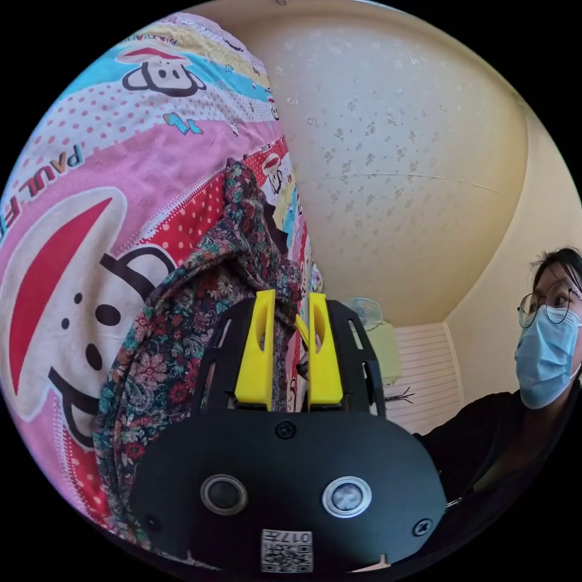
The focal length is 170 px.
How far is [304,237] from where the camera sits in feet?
3.565

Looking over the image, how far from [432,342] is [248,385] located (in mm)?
3212

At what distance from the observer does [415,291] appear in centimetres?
172.6

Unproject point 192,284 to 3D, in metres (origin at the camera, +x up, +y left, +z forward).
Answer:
(0.014, 0.116, 0.177)

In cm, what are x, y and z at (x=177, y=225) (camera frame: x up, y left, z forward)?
(7.8, 12.7, 15.3)

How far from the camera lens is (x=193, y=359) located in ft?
0.546

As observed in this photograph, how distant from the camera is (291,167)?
0.802 m

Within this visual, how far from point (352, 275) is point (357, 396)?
1.660 meters

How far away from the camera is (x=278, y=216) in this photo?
1.856 ft

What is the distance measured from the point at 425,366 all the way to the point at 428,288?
4.172 feet

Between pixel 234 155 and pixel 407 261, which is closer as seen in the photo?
pixel 234 155

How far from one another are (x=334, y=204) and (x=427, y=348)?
2605 mm

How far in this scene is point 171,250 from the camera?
0.148 meters

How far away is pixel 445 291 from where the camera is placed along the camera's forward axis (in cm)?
167.4

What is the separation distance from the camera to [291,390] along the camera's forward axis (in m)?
0.563

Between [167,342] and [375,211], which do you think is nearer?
[167,342]

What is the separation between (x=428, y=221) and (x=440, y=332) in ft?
7.353

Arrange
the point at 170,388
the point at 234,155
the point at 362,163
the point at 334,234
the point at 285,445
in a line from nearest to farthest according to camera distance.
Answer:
the point at 285,445
the point at 170,388
the point at 234,155
the point at 362,163
the point at 334,234

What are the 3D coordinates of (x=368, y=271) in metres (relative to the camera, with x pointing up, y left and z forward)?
(0.243, -0.733, 1.546)

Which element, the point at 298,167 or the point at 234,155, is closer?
the point at 234,155

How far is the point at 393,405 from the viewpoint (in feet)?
5.856

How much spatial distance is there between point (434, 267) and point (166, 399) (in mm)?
2056

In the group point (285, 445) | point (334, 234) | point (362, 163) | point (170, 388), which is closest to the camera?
point (285, 445)
